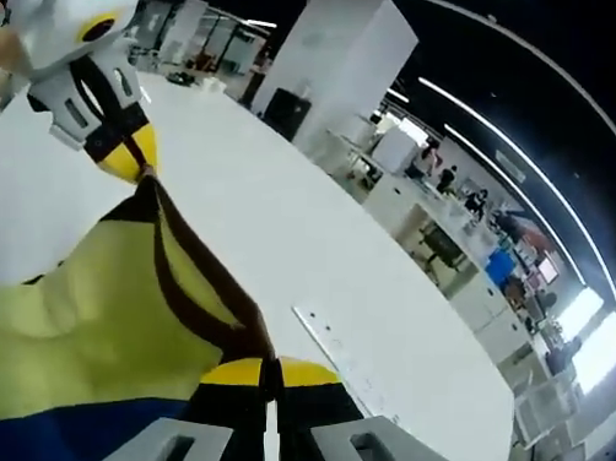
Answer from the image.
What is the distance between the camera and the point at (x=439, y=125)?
Maybe 212.6 inches.

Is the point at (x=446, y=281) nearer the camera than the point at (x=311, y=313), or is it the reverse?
Should be the point at (x=311, y=313).

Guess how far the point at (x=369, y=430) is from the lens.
Roughly 2.1 inches from the viewpoint.

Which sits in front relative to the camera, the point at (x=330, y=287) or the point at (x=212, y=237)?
That's the point at (x=212, y=237).

